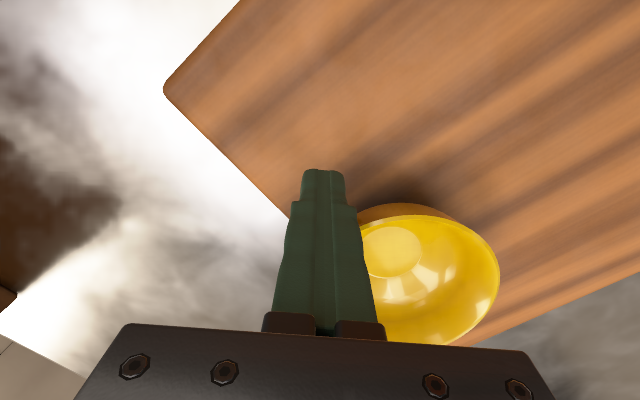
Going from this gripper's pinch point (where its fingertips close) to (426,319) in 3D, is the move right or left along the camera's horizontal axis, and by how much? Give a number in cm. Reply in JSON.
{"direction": "right", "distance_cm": 7.9}

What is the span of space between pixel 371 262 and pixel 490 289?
8.1 cm

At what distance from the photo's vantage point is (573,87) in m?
0.183

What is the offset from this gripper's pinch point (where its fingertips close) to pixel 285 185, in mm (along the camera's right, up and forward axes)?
(-25, 1, 47)

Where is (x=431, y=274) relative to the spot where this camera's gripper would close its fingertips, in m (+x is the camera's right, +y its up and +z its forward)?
(0.084, -0.066, 0.067)

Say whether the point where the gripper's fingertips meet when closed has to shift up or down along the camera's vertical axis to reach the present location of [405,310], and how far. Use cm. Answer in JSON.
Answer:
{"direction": "down", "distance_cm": 9.5}

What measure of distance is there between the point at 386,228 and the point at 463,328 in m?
0.085

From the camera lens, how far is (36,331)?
1.102 feet

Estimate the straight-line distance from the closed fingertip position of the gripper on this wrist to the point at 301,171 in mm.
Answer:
46

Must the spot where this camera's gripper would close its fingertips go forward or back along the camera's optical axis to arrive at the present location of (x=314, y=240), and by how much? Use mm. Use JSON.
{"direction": "back", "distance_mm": 62}

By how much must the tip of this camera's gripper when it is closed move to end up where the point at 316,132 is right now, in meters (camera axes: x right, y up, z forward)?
(-0.004, 0.034, 0.029)

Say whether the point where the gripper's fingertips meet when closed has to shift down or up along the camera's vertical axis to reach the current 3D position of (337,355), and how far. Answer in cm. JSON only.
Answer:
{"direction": "down", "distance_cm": 3.8}

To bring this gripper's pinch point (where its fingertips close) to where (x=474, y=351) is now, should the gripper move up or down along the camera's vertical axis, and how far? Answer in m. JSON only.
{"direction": "down", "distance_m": 0.039}

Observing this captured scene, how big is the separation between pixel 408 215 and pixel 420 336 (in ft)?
0.368

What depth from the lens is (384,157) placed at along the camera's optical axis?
0.205 metres

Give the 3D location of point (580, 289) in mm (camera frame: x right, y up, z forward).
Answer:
(218, -75, 259)

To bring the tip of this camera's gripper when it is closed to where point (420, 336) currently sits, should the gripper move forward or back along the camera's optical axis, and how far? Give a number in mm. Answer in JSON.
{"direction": "forward", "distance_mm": 59}

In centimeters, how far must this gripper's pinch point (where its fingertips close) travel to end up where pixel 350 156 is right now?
4.6

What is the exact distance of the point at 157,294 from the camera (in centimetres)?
30.8

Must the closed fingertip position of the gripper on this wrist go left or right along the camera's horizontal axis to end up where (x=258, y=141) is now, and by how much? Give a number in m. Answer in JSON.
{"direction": "left", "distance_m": 0.041}
